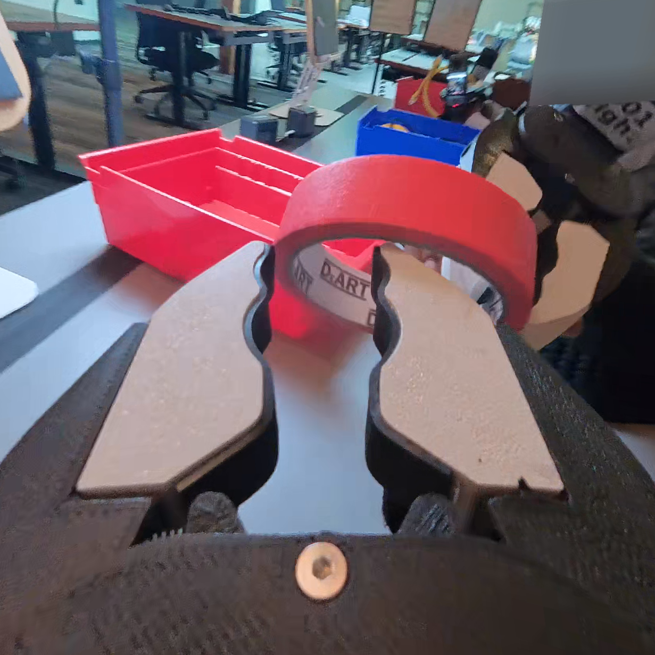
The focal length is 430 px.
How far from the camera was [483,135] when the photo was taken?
193 mm

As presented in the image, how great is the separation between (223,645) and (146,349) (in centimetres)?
5.4

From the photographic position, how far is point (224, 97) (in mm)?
4044

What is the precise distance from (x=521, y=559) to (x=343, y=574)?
2.1cm

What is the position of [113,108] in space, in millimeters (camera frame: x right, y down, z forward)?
(-335, -347, 629)

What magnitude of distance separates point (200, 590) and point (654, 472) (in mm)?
432

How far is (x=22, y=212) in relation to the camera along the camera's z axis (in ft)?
1.67

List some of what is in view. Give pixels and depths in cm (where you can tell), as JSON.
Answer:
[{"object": "red bin", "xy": [195, 204]}, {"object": "blue bin", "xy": [411, 137], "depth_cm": 73.0}]

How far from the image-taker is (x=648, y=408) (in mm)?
405

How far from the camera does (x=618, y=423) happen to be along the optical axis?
0.40 metres

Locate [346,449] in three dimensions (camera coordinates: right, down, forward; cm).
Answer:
(1.4, 8.7, 33.3)

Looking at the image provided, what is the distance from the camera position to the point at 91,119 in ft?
9.57

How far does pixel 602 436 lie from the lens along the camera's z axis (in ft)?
0.24

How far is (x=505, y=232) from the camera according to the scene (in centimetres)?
12.4
